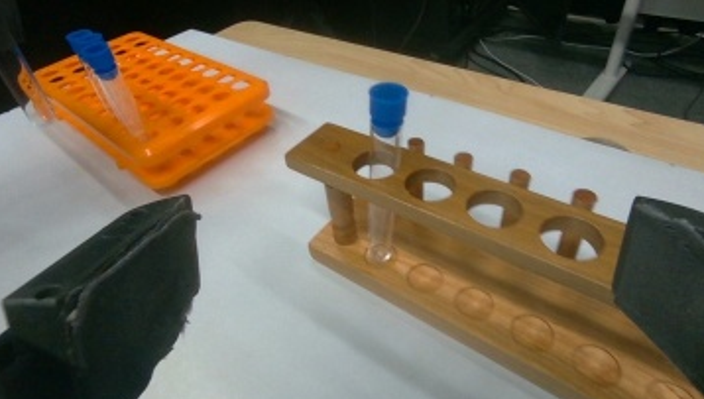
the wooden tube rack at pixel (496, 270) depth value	23.6cm
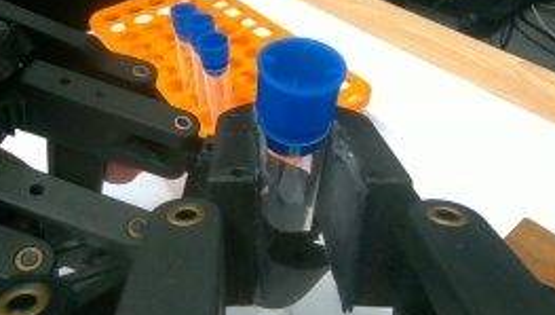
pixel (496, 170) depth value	32.2cm
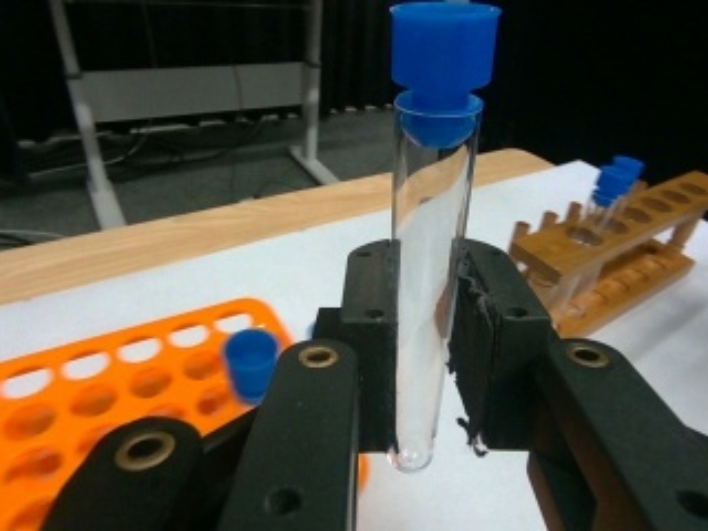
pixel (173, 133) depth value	209.2cm
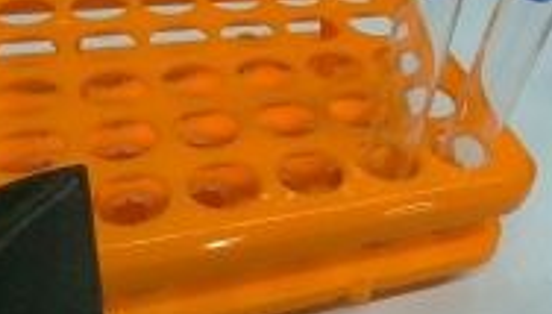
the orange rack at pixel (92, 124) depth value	17.7cm
